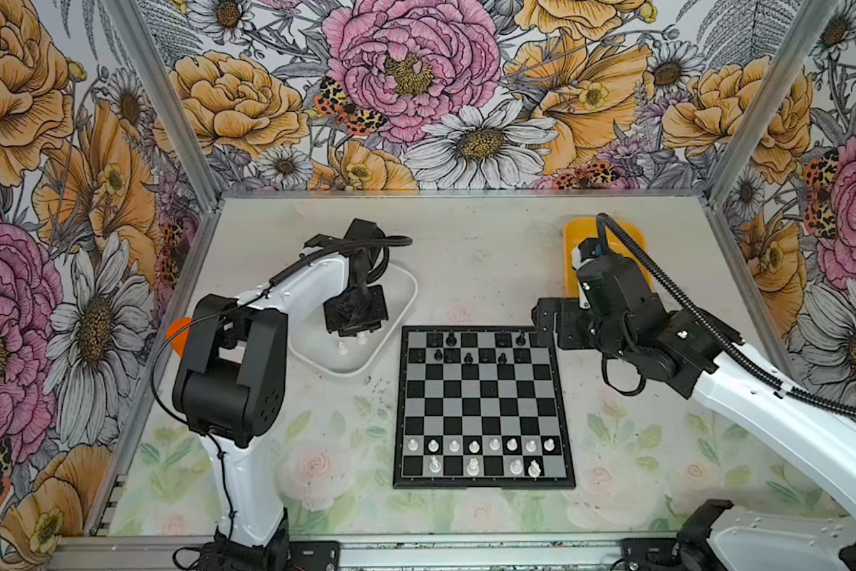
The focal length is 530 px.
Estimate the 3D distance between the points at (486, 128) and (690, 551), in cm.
83.0
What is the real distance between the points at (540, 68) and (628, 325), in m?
0.639
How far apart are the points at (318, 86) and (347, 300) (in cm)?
49.7
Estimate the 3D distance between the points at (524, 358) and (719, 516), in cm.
37.6
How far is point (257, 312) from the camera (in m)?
0.545
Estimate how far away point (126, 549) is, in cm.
78.0
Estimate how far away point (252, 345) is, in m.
0.518
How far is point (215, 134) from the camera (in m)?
1.160
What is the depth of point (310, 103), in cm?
110.6
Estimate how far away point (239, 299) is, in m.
0.555
